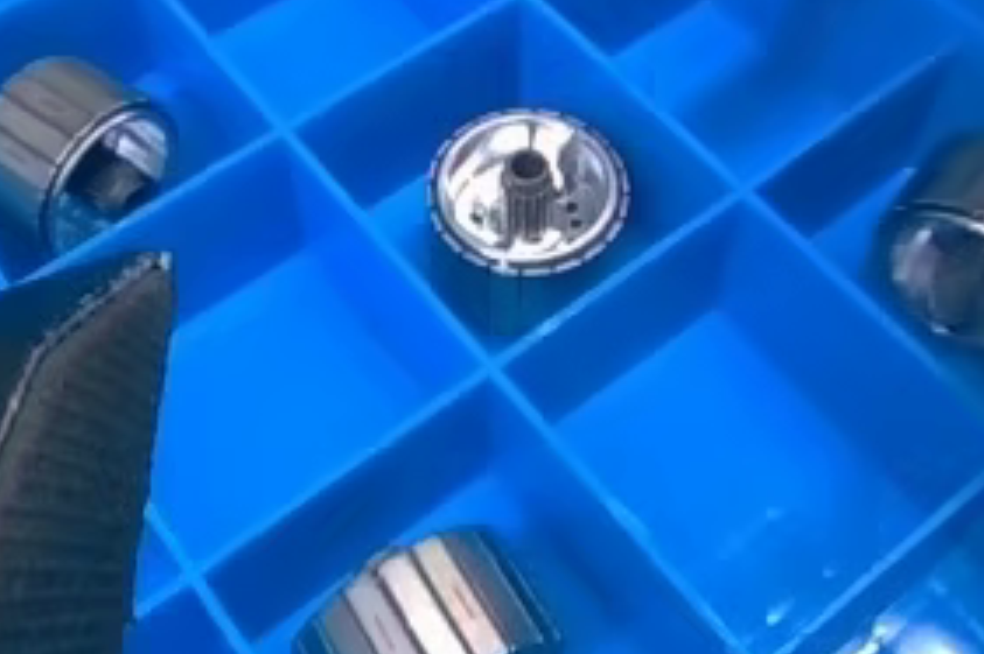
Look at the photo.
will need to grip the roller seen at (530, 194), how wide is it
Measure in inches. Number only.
1.4
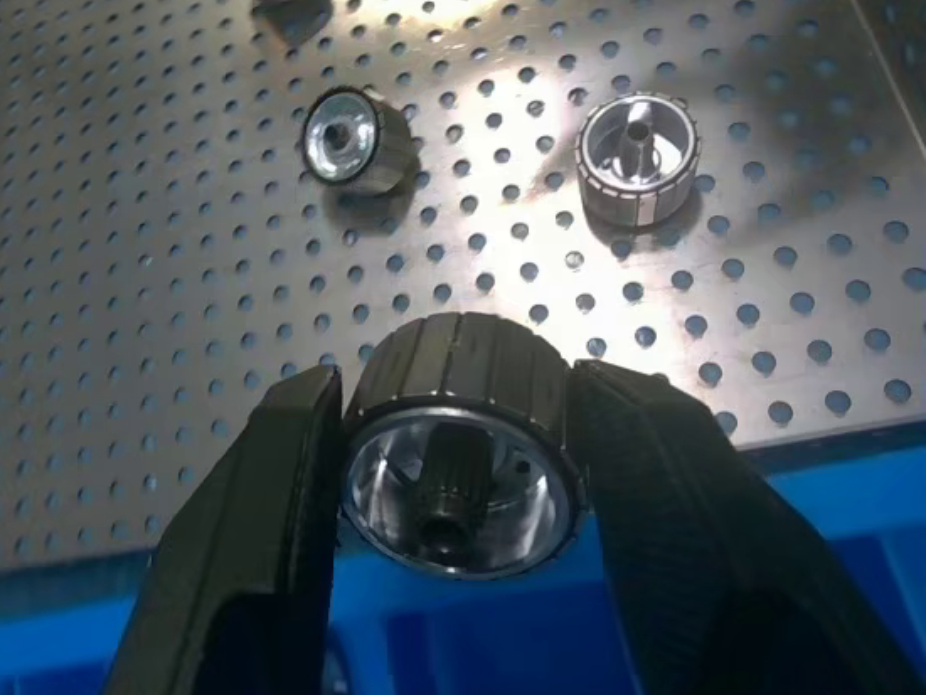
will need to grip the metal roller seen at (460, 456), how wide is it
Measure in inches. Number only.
1.2
